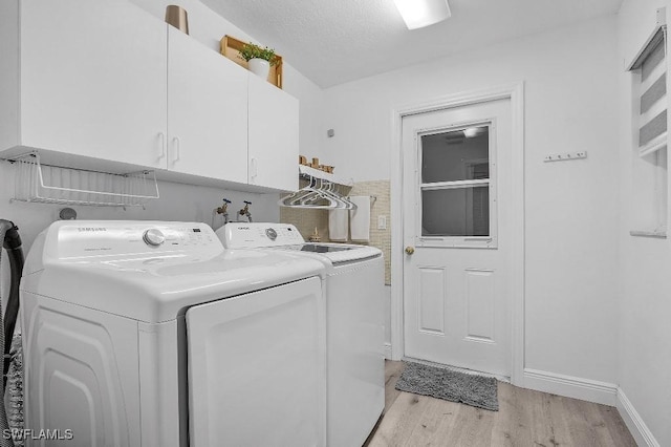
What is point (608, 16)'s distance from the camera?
7.05ft

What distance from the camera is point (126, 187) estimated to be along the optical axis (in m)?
1.59

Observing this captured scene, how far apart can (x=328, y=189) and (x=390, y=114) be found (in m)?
0.86

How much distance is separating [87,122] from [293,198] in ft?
5.38

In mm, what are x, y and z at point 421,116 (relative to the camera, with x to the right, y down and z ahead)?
(742, -913, 2859)

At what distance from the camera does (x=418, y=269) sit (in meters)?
2.86

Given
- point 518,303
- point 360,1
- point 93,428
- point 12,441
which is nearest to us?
point 93,428

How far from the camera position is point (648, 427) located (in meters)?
1.64

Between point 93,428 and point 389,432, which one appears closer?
point 93,428

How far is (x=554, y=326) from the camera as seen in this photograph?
7.55 ft

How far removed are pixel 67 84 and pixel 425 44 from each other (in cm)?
229

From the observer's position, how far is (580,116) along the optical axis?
223cm

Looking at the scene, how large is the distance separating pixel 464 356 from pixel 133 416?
249cm

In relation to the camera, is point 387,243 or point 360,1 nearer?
point 360,1

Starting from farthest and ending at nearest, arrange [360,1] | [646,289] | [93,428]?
[360,1]
[646,289]
[93,428]

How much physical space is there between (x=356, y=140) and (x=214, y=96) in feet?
5.43

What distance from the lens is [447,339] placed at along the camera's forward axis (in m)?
2.73

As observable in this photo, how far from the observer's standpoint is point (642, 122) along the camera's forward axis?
1855 millimetres

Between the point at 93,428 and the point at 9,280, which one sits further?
the point at 9,280

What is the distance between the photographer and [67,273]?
0.96 meters

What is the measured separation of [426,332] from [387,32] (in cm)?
235

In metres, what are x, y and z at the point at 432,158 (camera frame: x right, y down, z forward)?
(0.83, -0.55, 2.87)

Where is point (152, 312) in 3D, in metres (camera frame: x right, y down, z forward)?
(-0.41, 0.20, 0.75)
